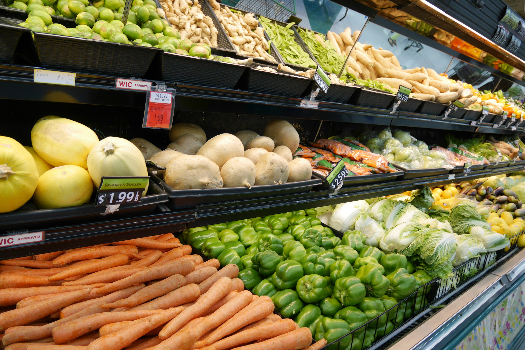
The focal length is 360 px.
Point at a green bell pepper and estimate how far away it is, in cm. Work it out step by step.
Pixel: (287, 303)
Opposite edges: (273, 294), (300, 311)
Size in the image = sqrt((300 - 273)^2 + (311 - 294)^2) = 32 px
Real size ≈ 7.5 cm
Depth = focal length * real size / size in the image = 360 * 7.5 / 32 = 84.4 cm
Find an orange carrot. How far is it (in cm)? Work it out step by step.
Pixel: (95, 323)
Opposite edges: (53, 334), (162, 310)
Size in the image = sqrt((162 - 53)^2 + (334 - 310)^2) = 112 px
Real size ≈ 19.8 cm
Depth = focal length * real size / size in the image = 360 * 19.8 / 112 = 63.6 cm
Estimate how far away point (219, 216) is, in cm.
69.6
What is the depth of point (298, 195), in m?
0.835
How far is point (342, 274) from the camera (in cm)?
89.9
